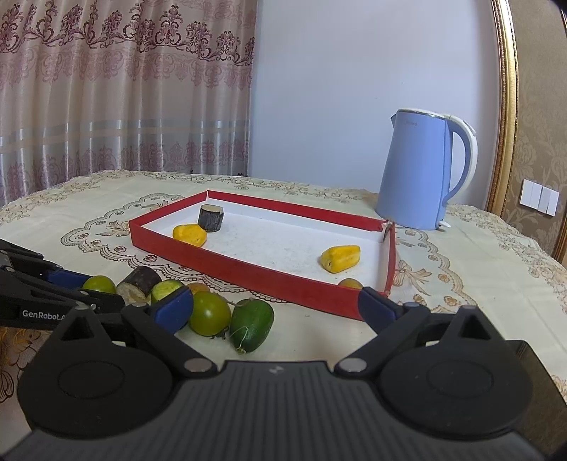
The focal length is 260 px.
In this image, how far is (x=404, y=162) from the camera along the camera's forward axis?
1.479 feet

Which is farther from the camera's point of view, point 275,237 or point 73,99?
point 73,99

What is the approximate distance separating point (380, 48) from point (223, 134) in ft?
2.968

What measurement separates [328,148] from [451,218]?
76.7 centimetres

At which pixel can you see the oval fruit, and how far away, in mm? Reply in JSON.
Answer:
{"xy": [252, 325], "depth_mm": 177}

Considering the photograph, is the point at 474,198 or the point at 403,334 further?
the point at 474,198

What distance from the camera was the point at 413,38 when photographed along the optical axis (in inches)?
30.82

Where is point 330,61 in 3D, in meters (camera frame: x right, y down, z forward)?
(0.259, -0.764, 1.050)

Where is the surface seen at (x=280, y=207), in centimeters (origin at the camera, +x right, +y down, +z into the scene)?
(0.8, -2.7, 42.0)

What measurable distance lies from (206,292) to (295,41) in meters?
1.346

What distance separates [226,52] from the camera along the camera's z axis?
3.757 feet

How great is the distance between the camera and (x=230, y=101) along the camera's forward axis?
4.269 ft

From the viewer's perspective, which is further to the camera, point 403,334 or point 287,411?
point 403,334

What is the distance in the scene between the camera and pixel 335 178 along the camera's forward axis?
1.218m

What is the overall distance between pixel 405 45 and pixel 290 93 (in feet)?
2.039

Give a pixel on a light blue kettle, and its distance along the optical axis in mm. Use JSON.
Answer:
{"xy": [421, 170], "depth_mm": 433}

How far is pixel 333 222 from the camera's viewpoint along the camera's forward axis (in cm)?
39.1

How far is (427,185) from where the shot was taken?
0.435 metres

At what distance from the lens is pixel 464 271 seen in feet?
1.001
